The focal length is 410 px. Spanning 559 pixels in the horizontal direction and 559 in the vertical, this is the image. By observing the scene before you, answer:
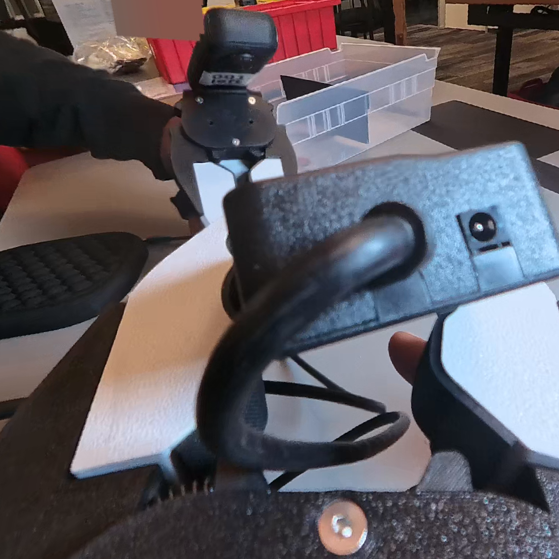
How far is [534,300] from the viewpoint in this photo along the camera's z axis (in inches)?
3.26

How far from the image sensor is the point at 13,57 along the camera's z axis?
37.8 centimetres

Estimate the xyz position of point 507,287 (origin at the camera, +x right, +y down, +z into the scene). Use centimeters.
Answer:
(3.2, 0.1, 5.2)

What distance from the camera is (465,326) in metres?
0.079

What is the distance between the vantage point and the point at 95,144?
0.410 m

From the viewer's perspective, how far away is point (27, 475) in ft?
0.225

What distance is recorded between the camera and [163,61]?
0.822 meters

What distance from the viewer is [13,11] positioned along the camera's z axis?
8.207 ft

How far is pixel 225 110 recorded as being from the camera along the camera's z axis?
313mm

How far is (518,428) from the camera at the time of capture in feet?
0.202
